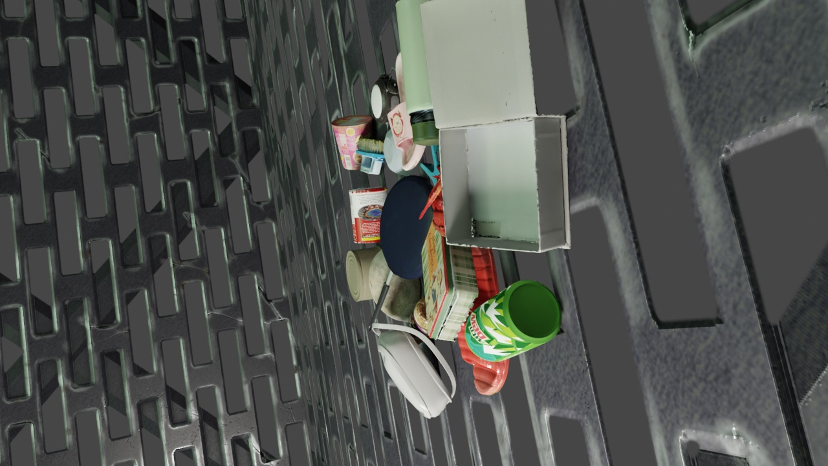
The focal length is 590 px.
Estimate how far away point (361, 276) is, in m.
1.397
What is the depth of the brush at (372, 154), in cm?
129.0
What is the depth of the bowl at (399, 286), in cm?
127.8
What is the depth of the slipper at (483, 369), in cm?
92.7
